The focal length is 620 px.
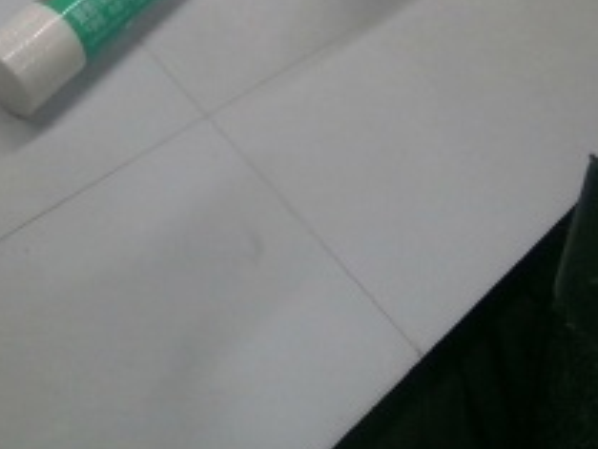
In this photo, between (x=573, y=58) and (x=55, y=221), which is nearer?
(x=55, y=221)

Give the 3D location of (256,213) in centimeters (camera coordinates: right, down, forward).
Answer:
(-1.5, -0.4, 20.5)

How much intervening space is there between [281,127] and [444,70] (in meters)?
0.080

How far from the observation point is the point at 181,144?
0.208 meters

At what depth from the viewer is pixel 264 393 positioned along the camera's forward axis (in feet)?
0.590

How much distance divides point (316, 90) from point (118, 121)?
7.6 centimetres

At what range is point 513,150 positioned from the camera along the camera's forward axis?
0.833 ft

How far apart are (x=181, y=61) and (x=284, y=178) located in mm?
58

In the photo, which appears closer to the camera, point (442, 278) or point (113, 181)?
point (113, 181)

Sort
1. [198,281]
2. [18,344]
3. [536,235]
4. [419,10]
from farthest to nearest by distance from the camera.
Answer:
1. [419,10]
2. [536,235]
3. [198,281]
4. [18,344]

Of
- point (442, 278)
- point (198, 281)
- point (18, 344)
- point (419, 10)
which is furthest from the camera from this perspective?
point (419, 10)

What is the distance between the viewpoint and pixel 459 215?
0.757 feet

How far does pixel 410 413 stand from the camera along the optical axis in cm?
26.3

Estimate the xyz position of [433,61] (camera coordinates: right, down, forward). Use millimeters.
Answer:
(54, -66, 262)

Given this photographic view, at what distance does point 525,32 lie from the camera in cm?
28.7

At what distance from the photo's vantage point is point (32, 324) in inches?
6.55

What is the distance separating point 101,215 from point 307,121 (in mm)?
84

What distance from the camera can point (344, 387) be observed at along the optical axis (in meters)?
0.188

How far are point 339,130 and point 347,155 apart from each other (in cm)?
1.1

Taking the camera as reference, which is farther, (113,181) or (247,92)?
(247,92)

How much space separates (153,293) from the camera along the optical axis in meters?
0.182

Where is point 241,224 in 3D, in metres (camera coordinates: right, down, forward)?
(-0.019, 0.000, 0.201)

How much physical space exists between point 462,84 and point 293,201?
0.097 metres
